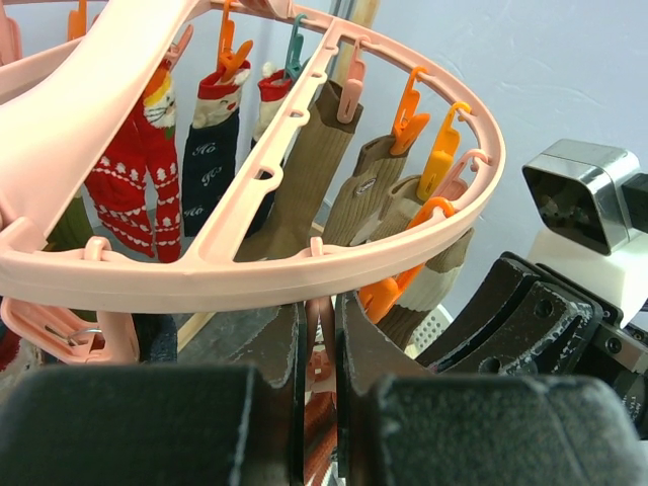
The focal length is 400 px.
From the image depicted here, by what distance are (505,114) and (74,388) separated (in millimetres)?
605

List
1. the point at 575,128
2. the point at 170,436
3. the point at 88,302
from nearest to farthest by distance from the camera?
the point at 170,436 → the point at 88,302 → the point at 575,128

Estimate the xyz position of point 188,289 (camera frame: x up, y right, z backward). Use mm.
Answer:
(-12, -37, -105)

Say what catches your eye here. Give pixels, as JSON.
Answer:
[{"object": "hanger", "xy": [254, 277]}]

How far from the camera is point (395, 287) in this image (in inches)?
6.56

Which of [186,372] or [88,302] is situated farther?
[88,302]

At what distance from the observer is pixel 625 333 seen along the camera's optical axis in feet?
0.520

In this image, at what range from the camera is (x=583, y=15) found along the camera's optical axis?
1.482ft

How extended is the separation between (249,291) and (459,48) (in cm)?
57.0

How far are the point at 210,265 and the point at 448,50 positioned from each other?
1.894 ft

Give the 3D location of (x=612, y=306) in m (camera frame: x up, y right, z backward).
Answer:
(-0.025, 0.115, -0.160)

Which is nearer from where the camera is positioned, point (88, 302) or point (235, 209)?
point (88, 302)

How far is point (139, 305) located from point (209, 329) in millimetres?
463

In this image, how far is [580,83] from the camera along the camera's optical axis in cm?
47.3

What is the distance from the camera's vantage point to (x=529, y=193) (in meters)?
0.557

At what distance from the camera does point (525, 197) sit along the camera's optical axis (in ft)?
1.843

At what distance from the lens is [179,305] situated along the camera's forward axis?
106mm

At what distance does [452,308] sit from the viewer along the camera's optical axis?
2.350ft
